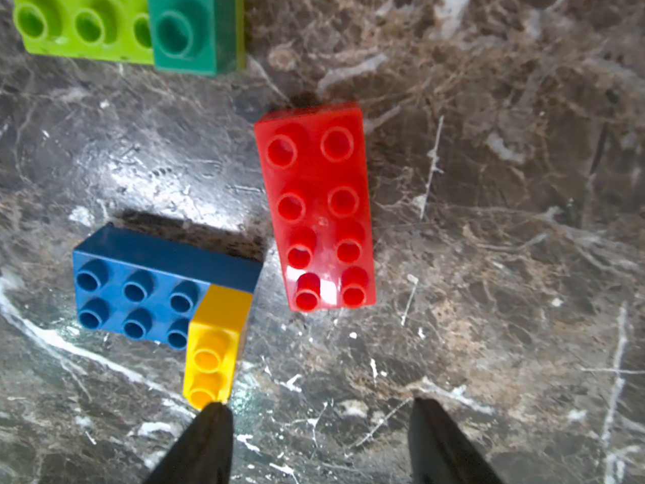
If the gripper's shell got scuffed by the blue brick at pixel <142, 279>, which side, left or right in the camera's view, would the scuff least likely be on?
Options: left | right
Answer: right
Drawing a vertical divider line midway between the blue brick at pixel <142, 279> and the long red studded plastic brick at pixel <311, 142>, which side of it is the blue brick at pixel <142, 279> on, left or right?
Options: left | right
Answer: left
